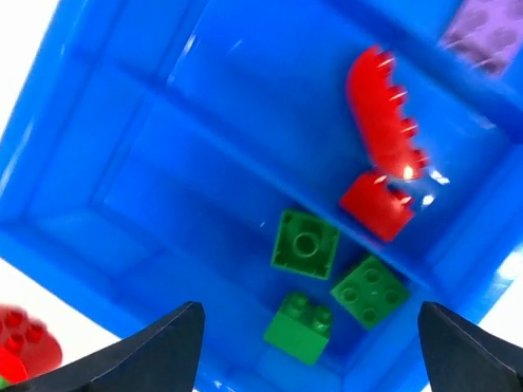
Prompt: From the green brick at (306, 241), which vertical direction in the image leads to the curved red lego at (375, 100)? Select up or down.
(A) up (B) down
Response: (A) up

Prompt: left or right: which way must the curved red lego at (375, 100) be moved to line up with the gripper?
(A) right (B) left
Response: (B) left

